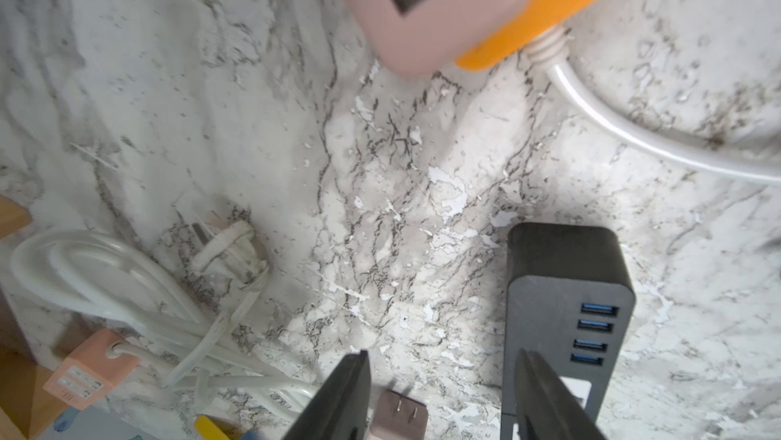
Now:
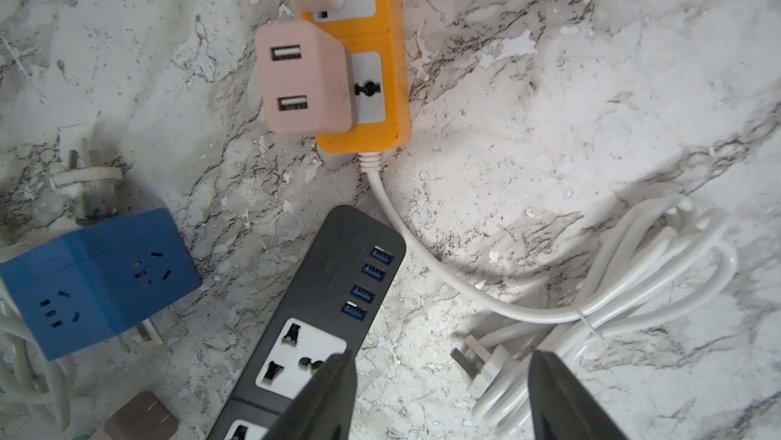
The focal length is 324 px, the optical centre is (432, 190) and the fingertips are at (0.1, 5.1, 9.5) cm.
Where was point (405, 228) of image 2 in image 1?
[633, 125]
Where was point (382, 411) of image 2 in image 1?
[659, 357]
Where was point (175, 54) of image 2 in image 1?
[201, 51]
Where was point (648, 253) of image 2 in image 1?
out of view
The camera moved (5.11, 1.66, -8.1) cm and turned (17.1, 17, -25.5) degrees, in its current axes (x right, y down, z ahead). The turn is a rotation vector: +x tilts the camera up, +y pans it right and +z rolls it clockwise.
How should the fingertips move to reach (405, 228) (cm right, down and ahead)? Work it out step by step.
Match in image 1: (633, 125)
Lens distortion: small
With the camera's turn undone = (633, 125) rotated by (-17.1, -17, 25.5) degrees = (509, 286)
Disparity in x = 509 − 405 = 104 px
Pixels from centre = 509 − 432 = 77 px
Depth = (focal length × move right − pixels from centre × move ahead) / disparity = (324 × 5.11 − 77 × (-8.1)) / 104 = (1655.64 − (-623.7)) / 104 = 2279.34 / 104 = 21.9 cm
Right of the camera ≈ -1.8 cm
Down from the camera ≈ 2.4 cm
From the fingertips = (right, down, depth) − fingertips = (-1.8, 2.4, 21.9) − (0.1, 5.1, 9.5) = (-1.9, -2.7, 12.4) cm
Would closing now pinch that exact spot? no
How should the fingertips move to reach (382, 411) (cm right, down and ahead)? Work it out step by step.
Match in image 1: (659, 357)
Lens distortion: small
With the camera's turn undone = (659, 357) rotated by (-17.1, -17, 25.5) degrees = (457, 549)
Disparity in y = 549 − 411 = 138 px
Pixels from centre = 549 − 190 = 359 px
Depth = (focal length × move down − pixels from centre × move ahead) / disparity = (324 × 1.66 − 359 × (-8.1)) / 138 = (537.84 − (-2907.9)) / 138 = 3445.74 / 138 = 25.0 cm
Right of the camera ≈ -3.9 cm
Down from the camera ≈ 15.9 cm
From the fingertips = (right, down, depth) − fingertips = (-3.9, 15.9, 25.0) − (0.1, 5.1, 9.5) = (-4.0, 10.8, 15.5) cm
Would closing now pinch that exact spot? no
